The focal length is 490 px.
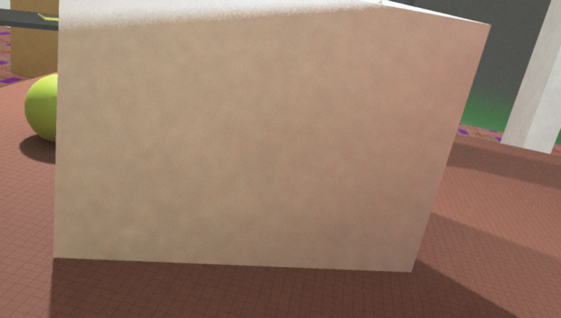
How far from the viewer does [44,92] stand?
1.740 feet

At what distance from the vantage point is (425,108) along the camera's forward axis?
386mm

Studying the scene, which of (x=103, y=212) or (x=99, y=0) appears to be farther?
(x=103, y=212)

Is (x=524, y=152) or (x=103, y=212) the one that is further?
(x=524, y=152)

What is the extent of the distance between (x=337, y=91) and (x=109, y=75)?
160mm

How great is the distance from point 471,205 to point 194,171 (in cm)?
40.1

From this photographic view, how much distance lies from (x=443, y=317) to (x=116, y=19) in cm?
32.7

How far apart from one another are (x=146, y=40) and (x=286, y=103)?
10.6 cm

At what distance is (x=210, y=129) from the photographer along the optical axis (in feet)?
1.173

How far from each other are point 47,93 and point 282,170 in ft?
0.991

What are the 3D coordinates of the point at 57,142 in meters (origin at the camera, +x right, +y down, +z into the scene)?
(-0.153, -0.012, 0.339)

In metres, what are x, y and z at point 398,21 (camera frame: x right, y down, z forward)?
(0.085, -0.099, 0.355)

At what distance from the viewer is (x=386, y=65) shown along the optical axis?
0.366m

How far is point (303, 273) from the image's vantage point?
413 mm

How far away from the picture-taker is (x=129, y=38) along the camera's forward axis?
323 mm

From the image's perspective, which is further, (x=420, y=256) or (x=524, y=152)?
(x=524, y=152)

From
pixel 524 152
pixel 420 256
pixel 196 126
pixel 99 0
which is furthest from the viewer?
pixel 524 152

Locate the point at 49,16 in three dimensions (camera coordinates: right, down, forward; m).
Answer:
(-0.660, -0.407, 1.410)

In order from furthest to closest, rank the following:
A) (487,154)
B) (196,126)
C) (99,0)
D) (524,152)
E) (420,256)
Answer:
(524,152), (487,154), (420,256), (196,126), (99,0)

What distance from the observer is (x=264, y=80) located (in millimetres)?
352

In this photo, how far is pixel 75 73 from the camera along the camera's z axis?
0.325 m

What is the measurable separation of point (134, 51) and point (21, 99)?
44.6 centimetres

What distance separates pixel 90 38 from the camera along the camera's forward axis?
1.045 feet
